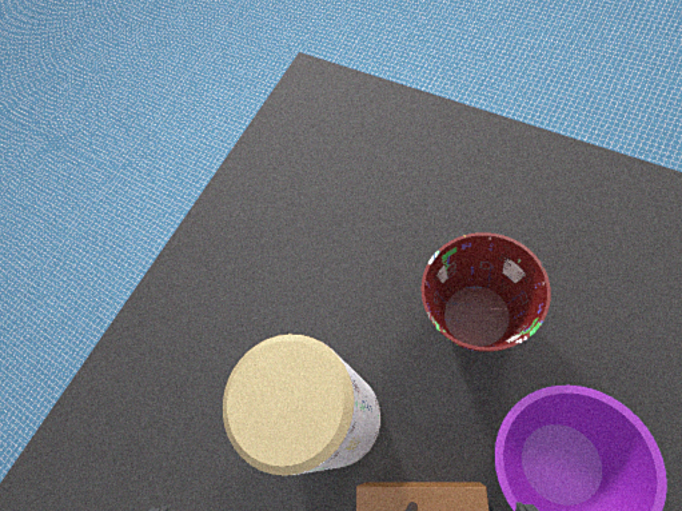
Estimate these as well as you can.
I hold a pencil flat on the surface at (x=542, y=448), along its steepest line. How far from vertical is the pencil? Approximately 90 deg.
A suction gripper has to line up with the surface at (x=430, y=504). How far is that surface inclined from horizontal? Approximately 0 deg.
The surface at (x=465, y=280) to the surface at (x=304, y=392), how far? Approximately 16.7 centimeters.
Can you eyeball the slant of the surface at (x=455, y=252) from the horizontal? Approximately 80 deg.
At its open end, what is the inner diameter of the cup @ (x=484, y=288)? Approximately 7.1 centimeters.
